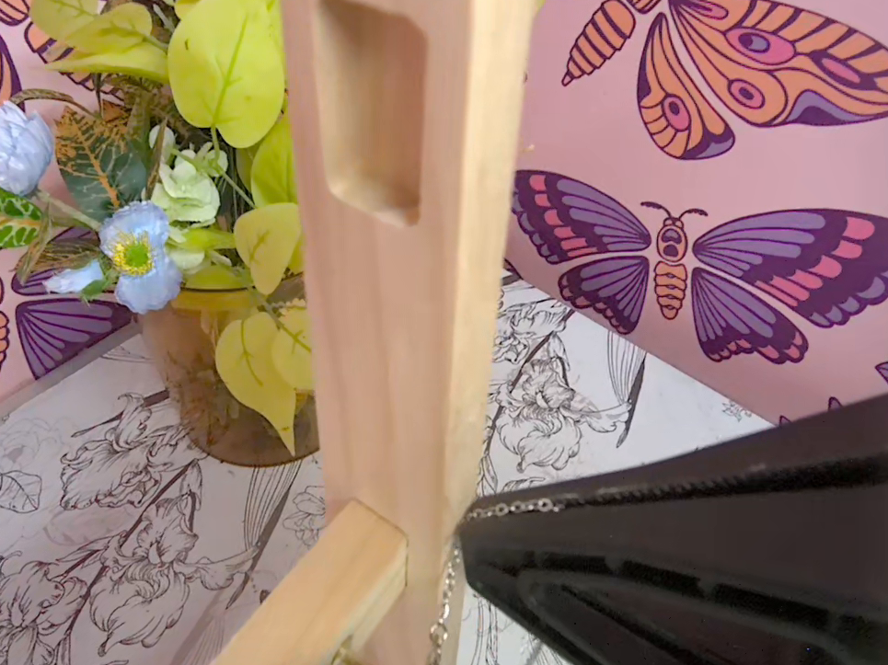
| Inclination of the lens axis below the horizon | 43 degrees |
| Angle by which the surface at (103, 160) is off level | 40 degrees |
